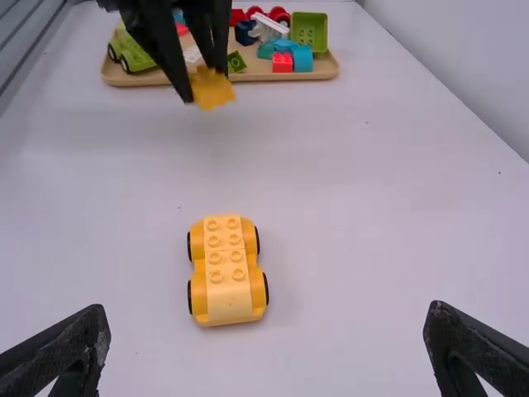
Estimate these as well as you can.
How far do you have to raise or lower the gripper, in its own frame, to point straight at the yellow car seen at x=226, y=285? 8.3 cm down.
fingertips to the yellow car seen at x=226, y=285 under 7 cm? No.
